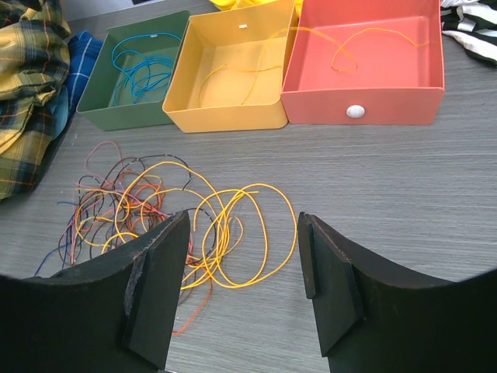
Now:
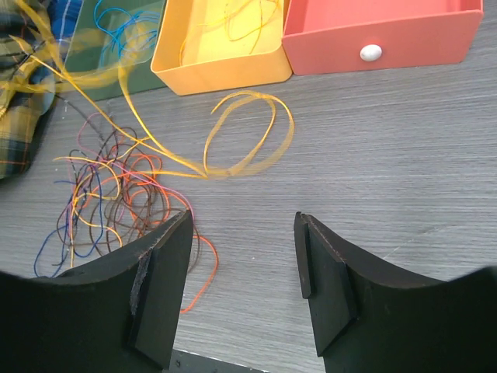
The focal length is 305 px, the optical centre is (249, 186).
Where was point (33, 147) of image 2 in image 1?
[41, 169]
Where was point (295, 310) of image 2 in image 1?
[281, 335]
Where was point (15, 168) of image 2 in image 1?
[22, 188]
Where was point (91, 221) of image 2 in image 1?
[92, 242]
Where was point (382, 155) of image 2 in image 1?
[363, 199]
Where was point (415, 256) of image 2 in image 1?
hidden
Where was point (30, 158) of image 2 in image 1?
[37, 180]
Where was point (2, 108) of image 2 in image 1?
[18, 132]
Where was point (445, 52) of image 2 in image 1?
[416, 116]
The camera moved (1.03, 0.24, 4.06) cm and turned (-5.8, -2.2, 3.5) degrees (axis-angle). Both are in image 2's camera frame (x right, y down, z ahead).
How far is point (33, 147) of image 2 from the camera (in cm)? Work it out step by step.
Match in image 1: (41, 169)
Lens distortion: small
Without the rotation = (41, 169) rotated by (5.8, 2.2, -3.5) degrees = (54, 151)
Parallax in x = 54 - 33 = 21 px
Pixels from centre = 54 - 249 = -195 px
Depth = (focal length * move right - pixels from centre * move ahead) / parallax = (305 * 1.03 - (-195) * 4.06) / 21 = (314.15 - (-791.7)) / 21 = 1105.85 / 21 = 52.7 cm
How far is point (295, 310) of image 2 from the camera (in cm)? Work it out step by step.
Match in image 1: (281, 335)
Lens distortion: small
Without the rotation = (281, 335) rotated by (5.8, 2.2, -3.5) degrees = (299, 297)
Parallax in y = 297 - 310 = -13 px
Pixels from centre = 297 - 186 = 111 px
Depth = (focal length * move down - pixels from centre * move ahead) / parallax = (305 * 0.24 - 111 * 4.06) / (-13) = (73.2 - 450.66) / (-13) = -377.46 / (-13) = 29.0 cm
